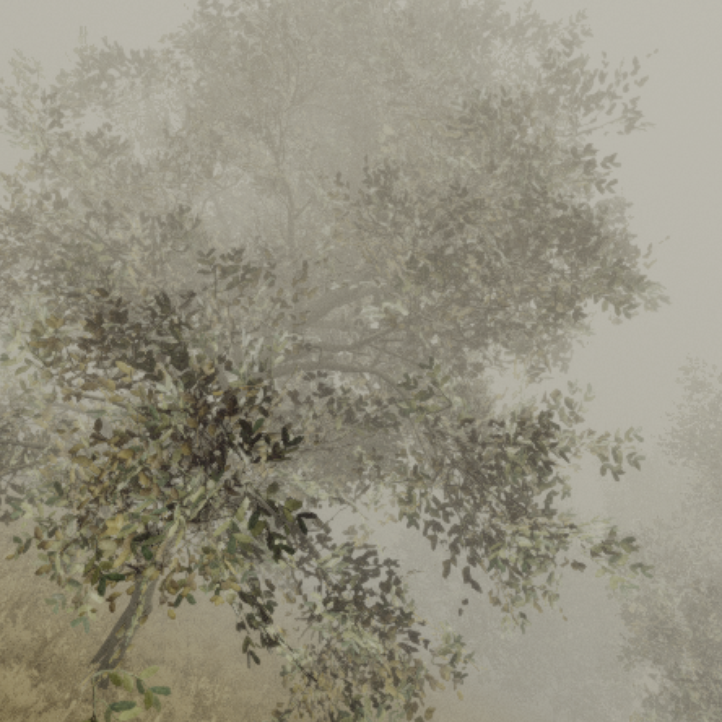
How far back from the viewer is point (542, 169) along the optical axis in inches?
277

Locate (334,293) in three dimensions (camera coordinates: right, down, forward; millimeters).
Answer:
(-587, -1611, 11598)

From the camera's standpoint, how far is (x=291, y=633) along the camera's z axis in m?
21.2

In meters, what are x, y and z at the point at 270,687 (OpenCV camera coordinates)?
(-2.10, 7.57, 13.44)

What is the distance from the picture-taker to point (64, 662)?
848 centimetres

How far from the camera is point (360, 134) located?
12.3 meters

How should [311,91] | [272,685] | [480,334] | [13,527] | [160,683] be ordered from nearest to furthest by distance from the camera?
[480,334] → [160,683] → [311,91] → [272,685] → [13,527]

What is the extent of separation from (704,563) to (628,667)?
427cm

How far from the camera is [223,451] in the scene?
17.0 feet

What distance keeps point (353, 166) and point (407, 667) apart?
1012 centimetres

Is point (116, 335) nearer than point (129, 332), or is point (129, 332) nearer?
point (129, 332)

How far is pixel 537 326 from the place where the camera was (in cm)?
800

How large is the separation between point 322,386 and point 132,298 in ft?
16.1

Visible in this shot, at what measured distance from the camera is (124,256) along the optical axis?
9.67m

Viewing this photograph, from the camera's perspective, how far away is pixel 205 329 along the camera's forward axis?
7.91m

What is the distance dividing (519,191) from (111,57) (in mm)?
9339

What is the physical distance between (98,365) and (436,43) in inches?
343

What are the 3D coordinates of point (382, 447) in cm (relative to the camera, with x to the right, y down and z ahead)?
(51, 183, 1194)

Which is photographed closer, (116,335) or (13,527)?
(116,335)

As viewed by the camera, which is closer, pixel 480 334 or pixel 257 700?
pixel 480 334

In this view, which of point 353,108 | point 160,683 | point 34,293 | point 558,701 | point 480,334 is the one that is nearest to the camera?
point 34,293
